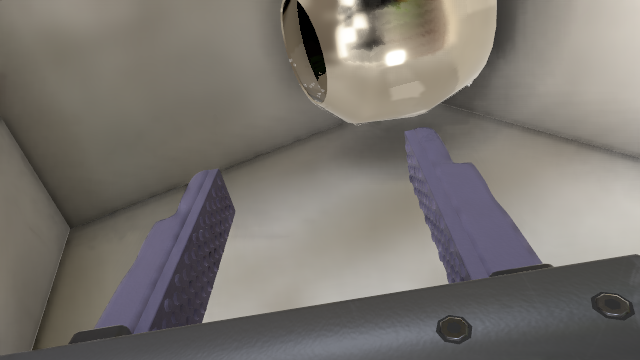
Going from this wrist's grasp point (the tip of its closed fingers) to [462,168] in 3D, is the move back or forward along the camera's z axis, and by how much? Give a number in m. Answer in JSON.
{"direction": "back", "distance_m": 0.039}

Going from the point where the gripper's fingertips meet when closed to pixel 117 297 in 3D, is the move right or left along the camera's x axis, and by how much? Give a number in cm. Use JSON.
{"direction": "left", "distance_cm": 4.7}

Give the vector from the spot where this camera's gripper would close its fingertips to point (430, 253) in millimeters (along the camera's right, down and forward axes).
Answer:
(62, 43, 74)

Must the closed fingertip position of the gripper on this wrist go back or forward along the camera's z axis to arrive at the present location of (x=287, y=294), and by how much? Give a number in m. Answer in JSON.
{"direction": "forward", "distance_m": 0.073}

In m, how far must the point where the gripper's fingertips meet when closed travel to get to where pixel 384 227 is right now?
0.12

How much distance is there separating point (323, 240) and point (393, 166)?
0.326ft

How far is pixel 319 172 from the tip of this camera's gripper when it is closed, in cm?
19.9

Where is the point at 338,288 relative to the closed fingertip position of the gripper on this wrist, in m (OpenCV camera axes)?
(0.012, 0.060, 0.068)

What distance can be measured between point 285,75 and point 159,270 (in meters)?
0.32

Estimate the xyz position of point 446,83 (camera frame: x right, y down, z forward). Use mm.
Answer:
(86, -66, 283)

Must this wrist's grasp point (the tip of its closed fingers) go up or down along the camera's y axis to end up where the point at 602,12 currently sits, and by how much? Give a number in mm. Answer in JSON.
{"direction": "up", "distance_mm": 95}

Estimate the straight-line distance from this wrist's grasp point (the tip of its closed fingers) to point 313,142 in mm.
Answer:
267

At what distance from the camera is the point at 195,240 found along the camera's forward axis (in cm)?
11.8

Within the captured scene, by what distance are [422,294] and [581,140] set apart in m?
0.28

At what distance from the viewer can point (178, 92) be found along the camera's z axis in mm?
369

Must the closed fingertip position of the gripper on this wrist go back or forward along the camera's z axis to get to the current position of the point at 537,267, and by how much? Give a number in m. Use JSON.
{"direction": "back", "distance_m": 0.075}

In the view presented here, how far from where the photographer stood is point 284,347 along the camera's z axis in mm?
60

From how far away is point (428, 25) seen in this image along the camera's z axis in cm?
25.2

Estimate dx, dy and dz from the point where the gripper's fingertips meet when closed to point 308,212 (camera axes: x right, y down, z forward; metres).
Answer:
(-0.007, 0.026, 0.145)

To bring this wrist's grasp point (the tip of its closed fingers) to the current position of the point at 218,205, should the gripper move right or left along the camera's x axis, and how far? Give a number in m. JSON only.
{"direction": "left", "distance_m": 0.033}
